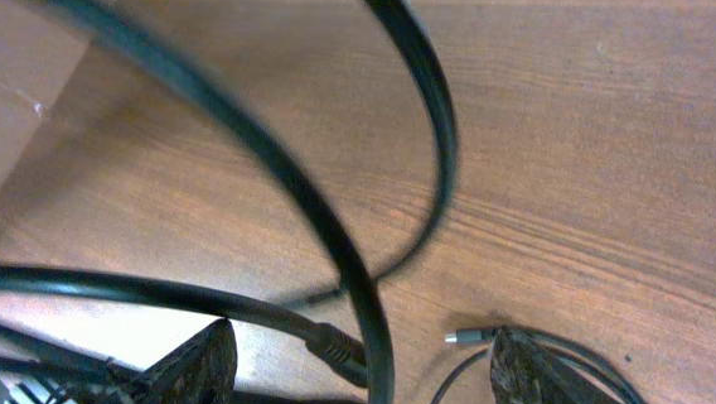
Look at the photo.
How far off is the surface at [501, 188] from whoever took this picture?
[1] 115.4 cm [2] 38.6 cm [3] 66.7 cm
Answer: 2
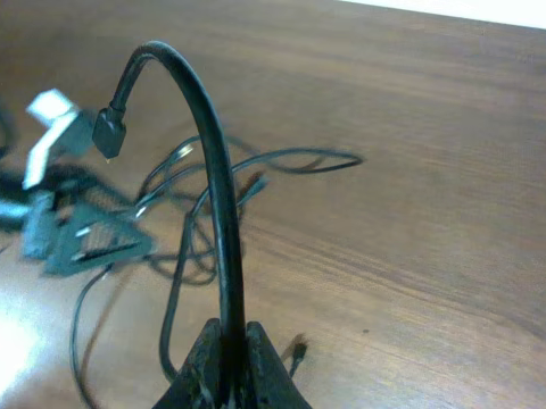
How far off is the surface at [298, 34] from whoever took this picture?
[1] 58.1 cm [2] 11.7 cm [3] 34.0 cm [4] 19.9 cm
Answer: 1
